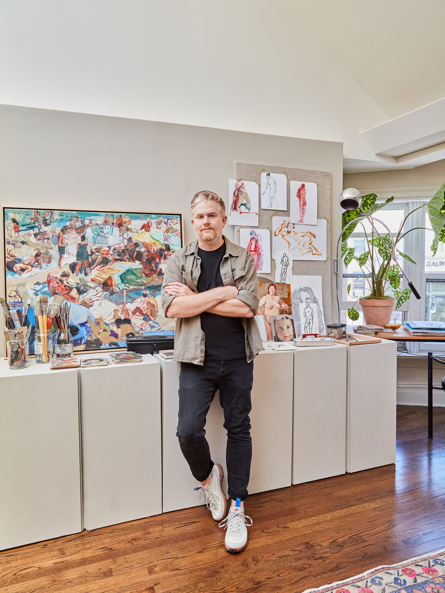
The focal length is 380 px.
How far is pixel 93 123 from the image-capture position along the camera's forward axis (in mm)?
2334

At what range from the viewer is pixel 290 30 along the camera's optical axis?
2949 mm

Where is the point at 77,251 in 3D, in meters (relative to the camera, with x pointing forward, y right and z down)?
(2.31, -0.89, -0.28)

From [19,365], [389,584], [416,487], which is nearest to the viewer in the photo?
[389,584]

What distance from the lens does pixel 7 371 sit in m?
1.85

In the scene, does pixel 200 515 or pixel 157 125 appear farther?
pixel 157 125

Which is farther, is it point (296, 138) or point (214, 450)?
point (296, 138)

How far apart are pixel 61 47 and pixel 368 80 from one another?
2343 mm

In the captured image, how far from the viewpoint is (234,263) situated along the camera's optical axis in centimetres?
193

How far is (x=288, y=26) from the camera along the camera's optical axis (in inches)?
116

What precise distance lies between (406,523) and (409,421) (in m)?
1.67

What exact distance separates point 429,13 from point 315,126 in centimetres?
98

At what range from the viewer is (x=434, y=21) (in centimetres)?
252

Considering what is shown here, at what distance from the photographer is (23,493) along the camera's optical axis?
176 centimetres

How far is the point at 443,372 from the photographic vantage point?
12.4 ft

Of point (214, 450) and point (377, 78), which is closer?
point (214, 450)

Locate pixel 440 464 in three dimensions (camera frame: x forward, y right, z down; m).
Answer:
(2.56, 1.48, 1.14)

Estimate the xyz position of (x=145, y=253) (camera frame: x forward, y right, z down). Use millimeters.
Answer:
(2459, -505, -279)

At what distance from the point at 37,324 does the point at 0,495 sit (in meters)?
0.83

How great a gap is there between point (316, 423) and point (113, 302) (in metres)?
1.49

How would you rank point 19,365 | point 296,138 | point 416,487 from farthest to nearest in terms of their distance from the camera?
1. point 296,138
2. point 416,487
3. point 19,365

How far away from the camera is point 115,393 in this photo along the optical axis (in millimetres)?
1933

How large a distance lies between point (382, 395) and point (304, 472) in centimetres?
75
